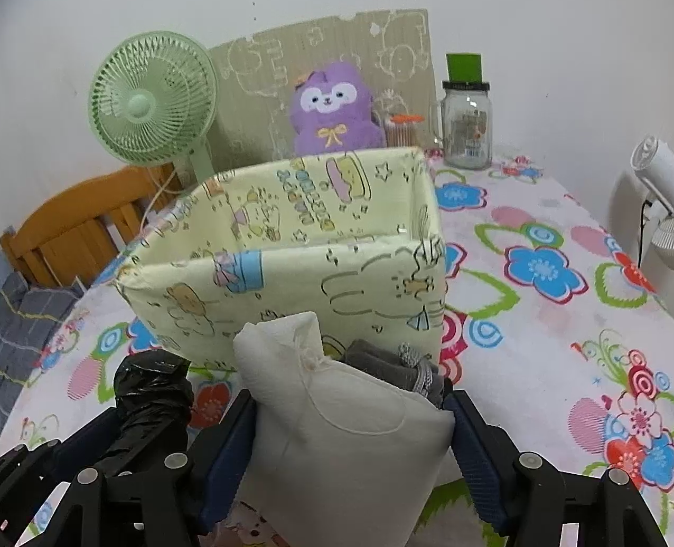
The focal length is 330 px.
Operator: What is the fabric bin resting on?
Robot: It is resting on a table covered with a flowery cloth.
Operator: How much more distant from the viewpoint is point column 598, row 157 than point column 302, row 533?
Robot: 42.4 cm
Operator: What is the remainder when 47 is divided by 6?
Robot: The remainder is 5.
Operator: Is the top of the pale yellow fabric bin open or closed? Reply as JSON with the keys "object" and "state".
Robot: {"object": "pale yellow fabric bin", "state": "open"}
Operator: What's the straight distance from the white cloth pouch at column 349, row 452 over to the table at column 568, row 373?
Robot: 16.6 cm
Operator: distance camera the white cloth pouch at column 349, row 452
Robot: 8.5 cm
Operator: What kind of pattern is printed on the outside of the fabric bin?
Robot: It has a print of cartoon animals, clouds and stars on a pale yellow background.
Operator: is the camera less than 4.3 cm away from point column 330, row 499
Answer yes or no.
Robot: no
